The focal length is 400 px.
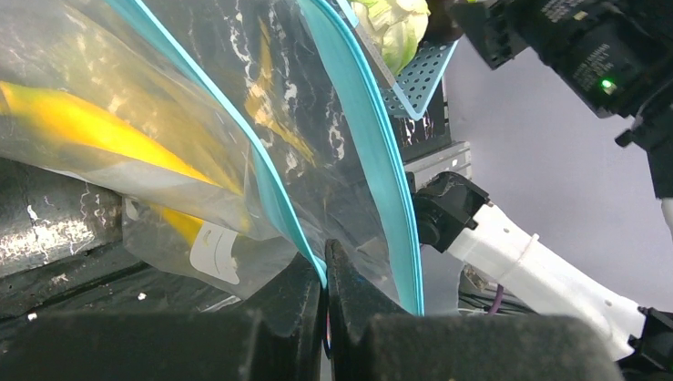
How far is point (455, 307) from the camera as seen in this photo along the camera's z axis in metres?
0.77

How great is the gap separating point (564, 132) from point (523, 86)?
0.10 m

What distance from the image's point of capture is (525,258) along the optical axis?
413 mm

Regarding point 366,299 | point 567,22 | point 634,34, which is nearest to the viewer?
point 366,299

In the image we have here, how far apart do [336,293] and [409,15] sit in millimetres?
423

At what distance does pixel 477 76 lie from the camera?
0.69 meters

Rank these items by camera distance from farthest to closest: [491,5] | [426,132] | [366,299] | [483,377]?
1. [426,132]
2. [491,5]
3. [366,299]
4. [483,377]

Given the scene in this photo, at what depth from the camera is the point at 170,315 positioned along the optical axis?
0.03m

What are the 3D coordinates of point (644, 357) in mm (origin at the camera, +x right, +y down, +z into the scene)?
(287, 156, 364)

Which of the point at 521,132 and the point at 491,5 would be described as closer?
the point at 491,5

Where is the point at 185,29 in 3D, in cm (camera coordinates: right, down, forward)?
(-12.0, -12.8, 31.2)

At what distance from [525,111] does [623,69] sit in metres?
0.39

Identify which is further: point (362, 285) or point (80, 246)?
point (80, 246)

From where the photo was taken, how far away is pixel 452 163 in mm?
714

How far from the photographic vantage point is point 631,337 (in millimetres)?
377

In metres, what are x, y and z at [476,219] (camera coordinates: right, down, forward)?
(0.153, 0.032, 0.432)

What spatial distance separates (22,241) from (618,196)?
0.73 meters

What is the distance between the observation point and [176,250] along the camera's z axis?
1.065ft

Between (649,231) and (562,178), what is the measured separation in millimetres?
139

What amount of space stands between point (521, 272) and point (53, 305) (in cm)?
42.8

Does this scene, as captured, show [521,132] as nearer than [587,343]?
No

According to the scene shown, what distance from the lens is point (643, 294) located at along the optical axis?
608 mm

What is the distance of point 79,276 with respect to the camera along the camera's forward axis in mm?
305
